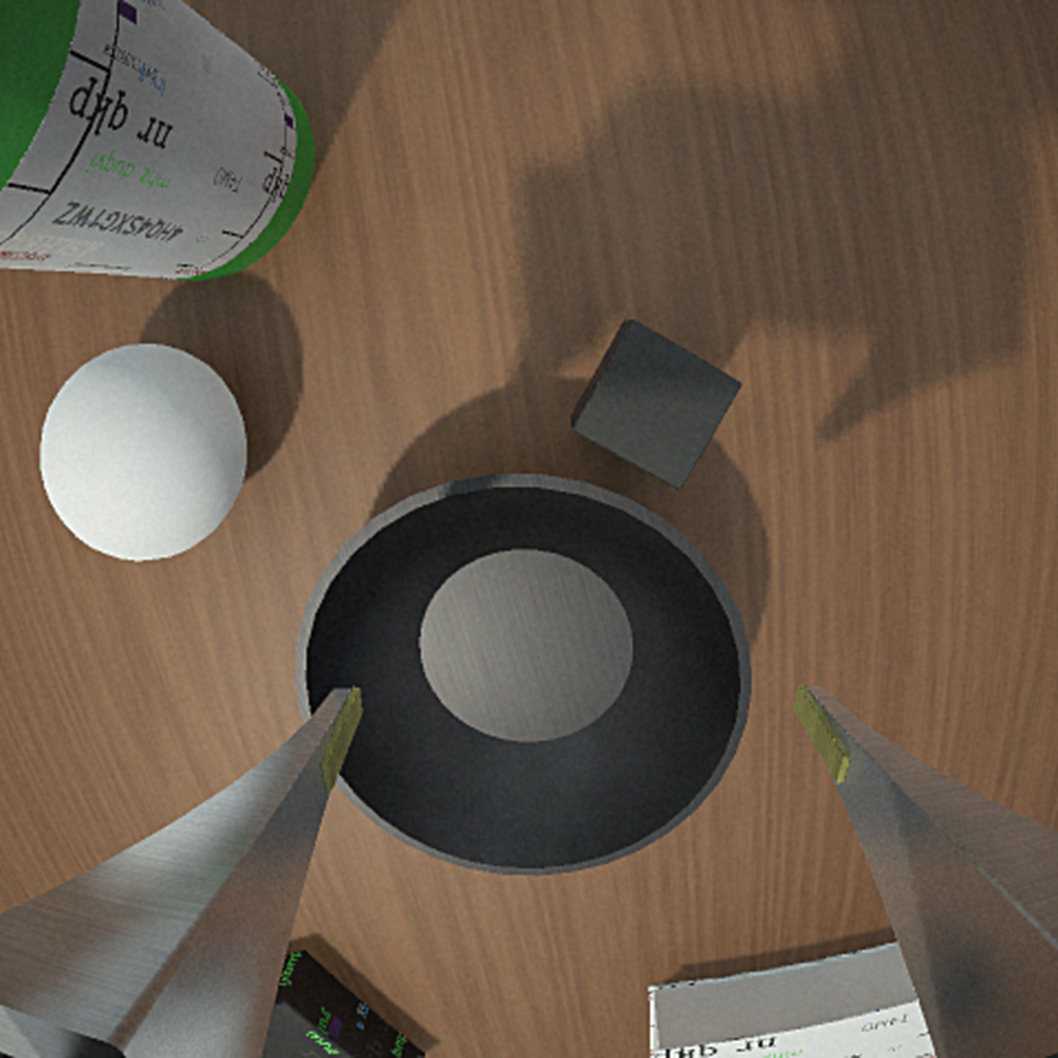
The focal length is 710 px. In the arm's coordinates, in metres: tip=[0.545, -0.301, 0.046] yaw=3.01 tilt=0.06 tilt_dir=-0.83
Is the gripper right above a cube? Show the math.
Cube: at (653, 404)
Spot straight below the gripper: (576, 572)
Gap right in the picture ≈ 0.016 m
Gap up in the picture ≈ 0.048 m
Picture right, in the arm's axes = (cos(yaw), sin(yaw)) = (cos(3.01), sin(3.01)) = (-0.991, 0.131)
Picture up, in the arm's axes = (-sin(yaw), cos(yaw)) = (-0.131, -0.991)
Move = gap right * picture right + gap up * picture up = 0.016 * (-0.991, 0.131) + 0.048 * (-0.131, -0.991) = (-0.022, -0.045) m
Target = tip + move = (0.545, -0.301) + (-0.022, -0.045) = (0.523, -0.346) m
Distance to move = sqrt((-0.022)^2 + (-0.045)^2) = 0.050 m
Lined up (within 0.02 m)? 0.050 >= 0.02, so no
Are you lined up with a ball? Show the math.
Ball: at (144, 452)
Spot straight below the gripper: (576, 572)
Gap right in the picture ≈ -0.098 m
Gap up in the picture ≈ 0.041 m
Picture right, in the arm's axes = (cos(yaw), sin(yaw)) = (cos(3.01), sin(3.01)) = (-0.991, 0.131)
Picture up, in the arm's axes = (-sin(yaw), cos(yaw)) = (-0.131, -0.991)
Move = gap right * picture right + gap up * picture up = -0.098 * (-0.991, 0.131) + 0.041 * (-0.131, -0.991) = (0.092, -0.053) m
Target = tip + move = (0.545, -0.301) + (0.092, -0.053) = (0.637, -0.354) m
Distance to move = sqrt(0.092^2 + (-0.053)^2) = 0.106 m
Lined up (within 0.02 m)? 0.106 >= 0.02, so no
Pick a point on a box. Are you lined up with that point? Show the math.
Box: at (327, 1019)
Spot straight below the gripper: (576, 572)
Gap right in the picture ≈ -0.093 m
Gap up in the picture ≈ -0.193 m
Picture right, in the arm's axes = (cos(yaw), sin(yaw)) = (cos(3.01), sin(3.01)) = (-0.991, 0.131)
Picture up, in the arm's axes = (-sin(yaw), cos(yaw)) = (-0.131, -0.991)
Move = gap right * picture right + gap up * picture up = -0.093 * (-0.991, 0.131) + (-0.193) * (-0.131, -0.991) = (0.117, 0.179) m
Target = tip + move = (0.545, -0.301) + (0.117, 0.179) = (0.662, -0.122) m
Distance to move = sqrt(0.117^2 + 0.179^2) = 0.214 m
Lined up (within 0.02 m)? 0.214 >= 0.02, so no
